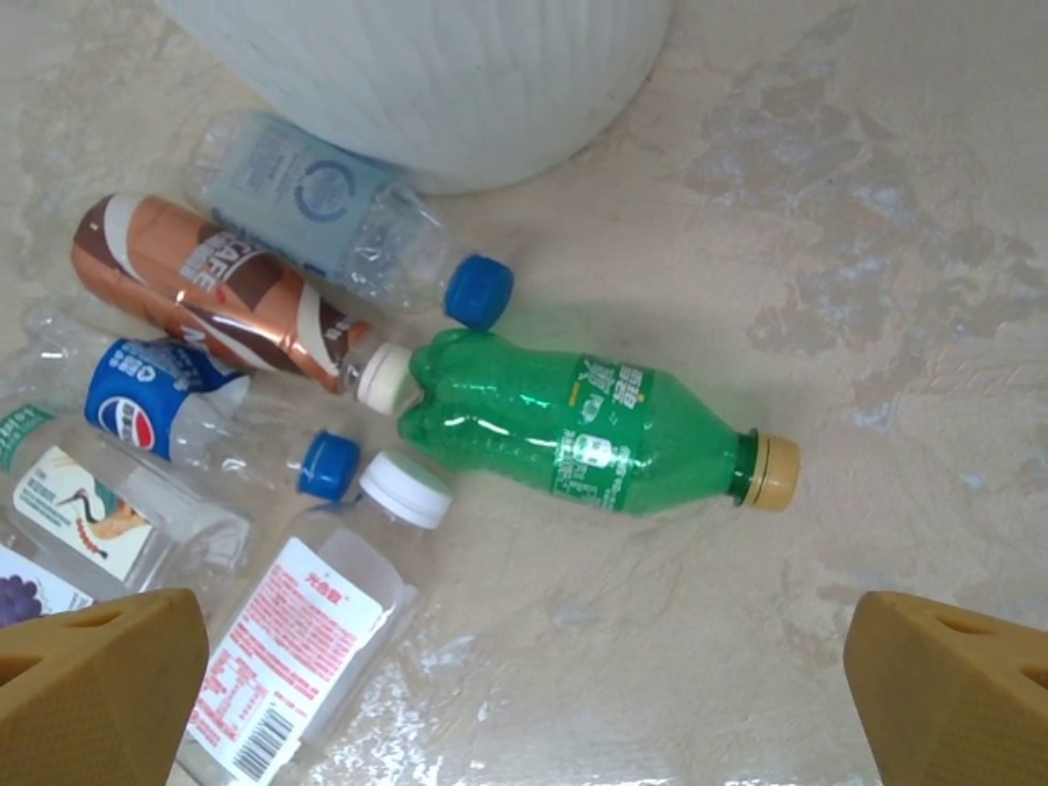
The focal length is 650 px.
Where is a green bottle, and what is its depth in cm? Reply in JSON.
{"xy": [590, 428], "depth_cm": 24.4}
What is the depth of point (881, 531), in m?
0.279
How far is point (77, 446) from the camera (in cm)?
28.6
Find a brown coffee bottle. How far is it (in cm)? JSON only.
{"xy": [231, 285], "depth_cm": 28.6}
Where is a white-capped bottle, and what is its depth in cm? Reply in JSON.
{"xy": [302, 631], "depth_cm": 26.6}
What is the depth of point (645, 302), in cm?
30.9
